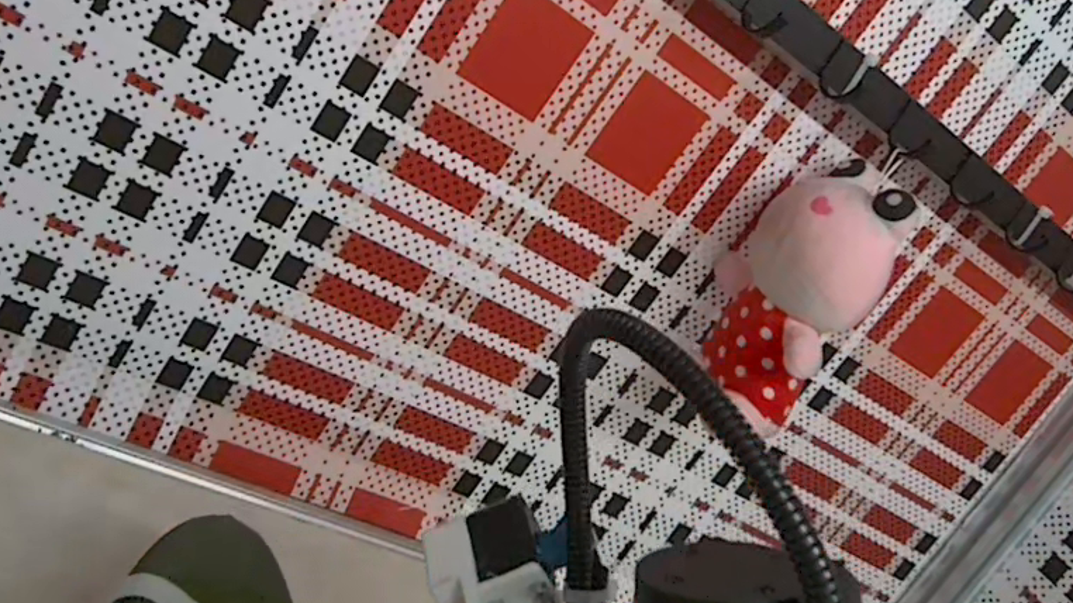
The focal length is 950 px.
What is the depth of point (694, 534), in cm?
86.7
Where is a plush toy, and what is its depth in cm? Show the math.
Position in the image: (808, 274)
Opposite edges: (743, 244), (851, 326)
Size in the image = sqrt((851 - 743)**2 + (326 - 244)**2) = 136 px
Actual size ~ 8.9 cm
Distance = focal length * actual size / size in the image = 950 * 8.9 / 136 = 62.2 cm
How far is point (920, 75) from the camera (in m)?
0.71
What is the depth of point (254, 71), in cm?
57.2
